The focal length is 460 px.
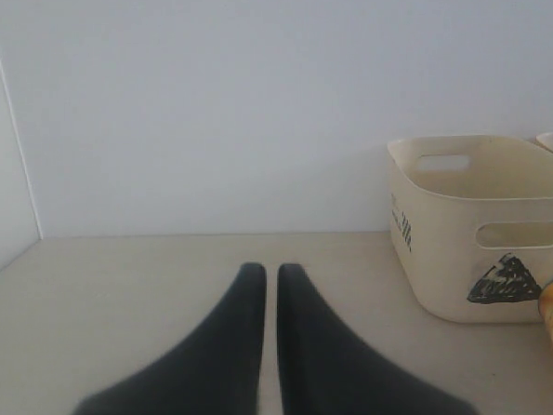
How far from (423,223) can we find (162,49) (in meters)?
0.32

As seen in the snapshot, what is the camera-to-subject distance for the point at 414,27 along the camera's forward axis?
0.45 metres

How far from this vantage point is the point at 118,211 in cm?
55.1

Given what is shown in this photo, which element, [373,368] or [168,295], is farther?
[168,295]

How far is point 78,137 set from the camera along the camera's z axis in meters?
0.52

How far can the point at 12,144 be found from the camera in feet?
1.69

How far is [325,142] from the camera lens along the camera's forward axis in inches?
19.78

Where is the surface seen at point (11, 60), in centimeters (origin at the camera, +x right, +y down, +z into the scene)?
(-28.1, -15.6, 48.6)

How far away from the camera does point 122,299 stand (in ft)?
1.40

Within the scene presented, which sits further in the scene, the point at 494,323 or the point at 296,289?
the point at 494,323

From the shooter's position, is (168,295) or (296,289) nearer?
(296,289)

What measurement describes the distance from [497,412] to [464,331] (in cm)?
8.2

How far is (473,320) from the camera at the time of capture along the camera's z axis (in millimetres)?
361

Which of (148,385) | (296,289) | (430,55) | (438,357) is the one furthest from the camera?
(430,55)

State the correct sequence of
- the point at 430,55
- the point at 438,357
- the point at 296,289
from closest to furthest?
the point at 296,289 → the point at 438,357 → the point at 430,55

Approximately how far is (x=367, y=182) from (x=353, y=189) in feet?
0.06

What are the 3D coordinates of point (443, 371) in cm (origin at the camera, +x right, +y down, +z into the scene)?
(11.4, 11.1, 31.8)

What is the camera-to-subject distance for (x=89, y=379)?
13.02 inches

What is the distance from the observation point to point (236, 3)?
0.45 m

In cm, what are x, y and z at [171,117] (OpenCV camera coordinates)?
(-11.5, -9.8, 49.9)

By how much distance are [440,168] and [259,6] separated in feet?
0.85

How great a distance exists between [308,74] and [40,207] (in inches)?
13.94

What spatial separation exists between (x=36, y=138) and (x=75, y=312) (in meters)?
0.22
